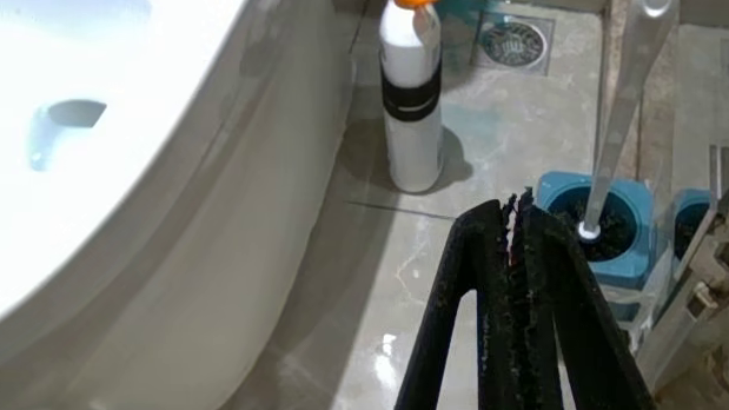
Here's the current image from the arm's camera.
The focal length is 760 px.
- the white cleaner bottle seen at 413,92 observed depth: 73.2 cm
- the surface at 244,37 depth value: 48.4 cm
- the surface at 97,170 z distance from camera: 41.4 cm
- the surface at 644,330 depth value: 60.9 cm
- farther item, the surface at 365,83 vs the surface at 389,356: The surface at 365,83
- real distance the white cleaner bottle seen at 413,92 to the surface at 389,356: 26.4 cm
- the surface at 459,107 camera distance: 93.1 cm
